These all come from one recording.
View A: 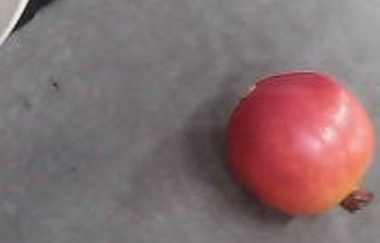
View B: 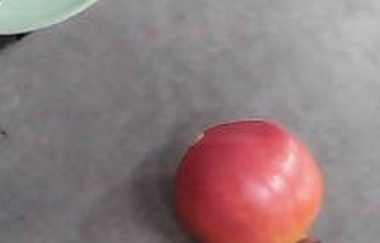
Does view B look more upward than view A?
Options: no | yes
yes
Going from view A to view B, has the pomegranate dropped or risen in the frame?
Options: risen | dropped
dropped
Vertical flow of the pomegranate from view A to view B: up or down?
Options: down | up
down
